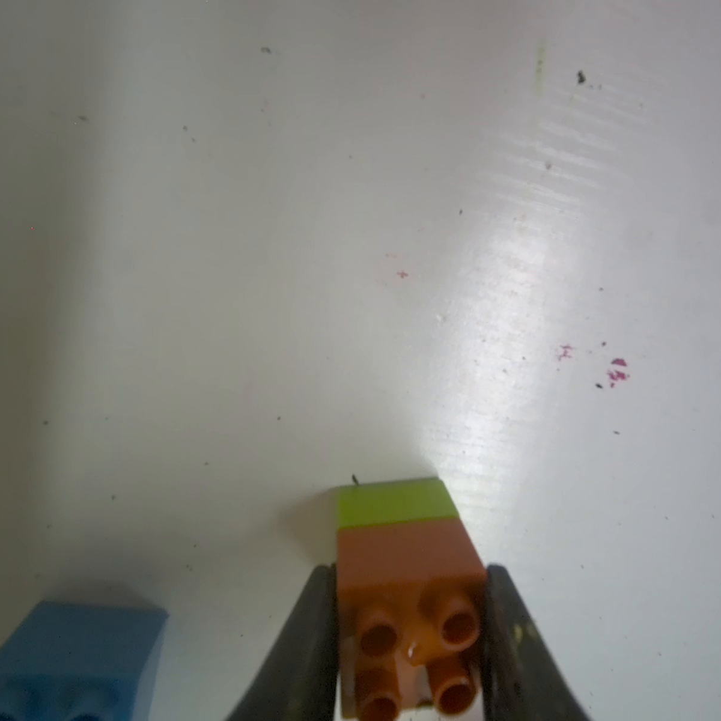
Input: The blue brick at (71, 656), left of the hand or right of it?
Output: Looks like left.
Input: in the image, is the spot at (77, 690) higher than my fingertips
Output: No.
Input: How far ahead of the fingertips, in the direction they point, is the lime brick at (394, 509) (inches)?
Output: 0.5 inches forward.
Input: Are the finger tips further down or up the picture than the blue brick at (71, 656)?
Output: In the picture, the finger tips appear further up.
